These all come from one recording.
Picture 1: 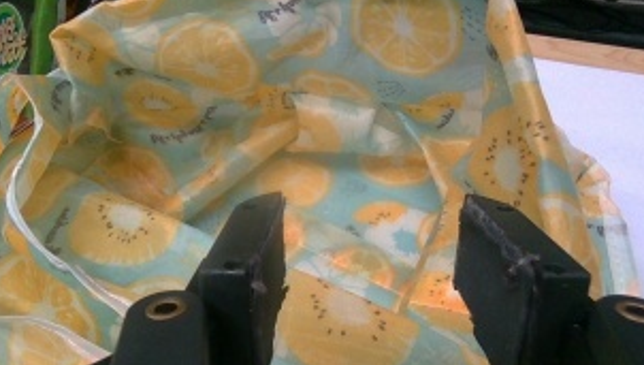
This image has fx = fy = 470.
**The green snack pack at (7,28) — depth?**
12.8 inches

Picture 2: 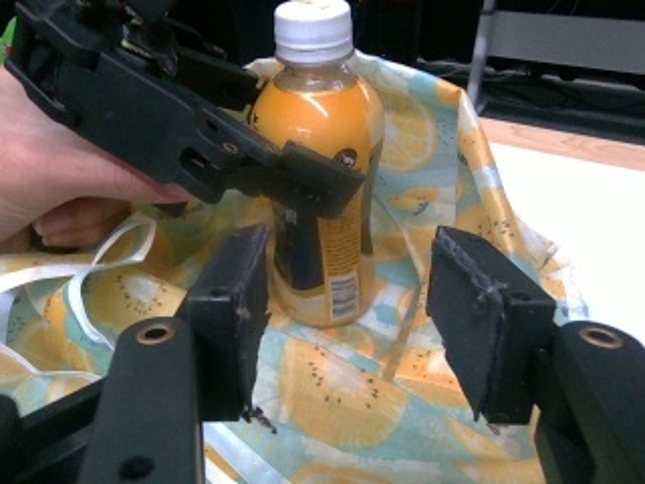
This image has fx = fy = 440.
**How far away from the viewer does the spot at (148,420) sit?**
2.1 inches

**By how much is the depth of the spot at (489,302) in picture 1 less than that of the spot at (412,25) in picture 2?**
59.9 inches

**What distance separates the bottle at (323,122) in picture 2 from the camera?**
6.9 inches

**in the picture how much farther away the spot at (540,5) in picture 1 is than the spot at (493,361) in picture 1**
70.8 inches

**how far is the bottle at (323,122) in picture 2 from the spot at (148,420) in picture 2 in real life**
5.6 inches

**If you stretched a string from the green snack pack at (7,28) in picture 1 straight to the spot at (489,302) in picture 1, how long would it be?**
14.5 inches

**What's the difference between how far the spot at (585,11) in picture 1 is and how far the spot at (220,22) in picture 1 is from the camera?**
61.8 inches

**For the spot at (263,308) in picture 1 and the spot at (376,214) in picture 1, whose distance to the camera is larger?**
the spot at (376,214) in picture 1

